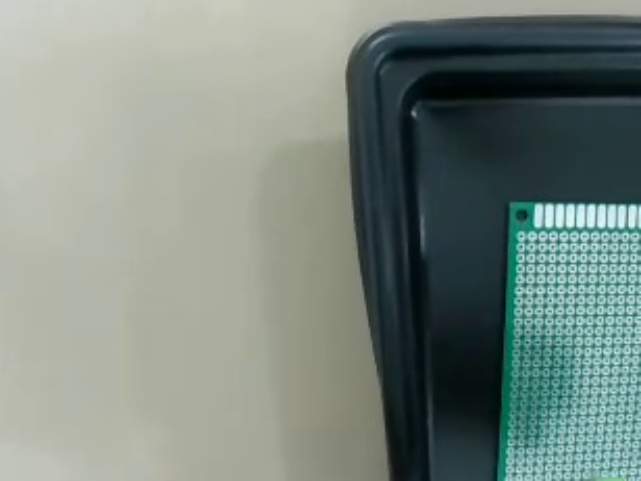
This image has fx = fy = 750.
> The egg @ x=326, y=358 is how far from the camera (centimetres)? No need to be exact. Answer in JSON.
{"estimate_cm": null}
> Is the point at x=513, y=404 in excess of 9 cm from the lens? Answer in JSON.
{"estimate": true}
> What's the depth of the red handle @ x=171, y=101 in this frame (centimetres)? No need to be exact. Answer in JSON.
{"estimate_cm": null}
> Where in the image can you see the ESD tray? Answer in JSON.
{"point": [452, 386]}
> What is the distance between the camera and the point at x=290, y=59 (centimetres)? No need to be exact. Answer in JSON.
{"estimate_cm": 16}
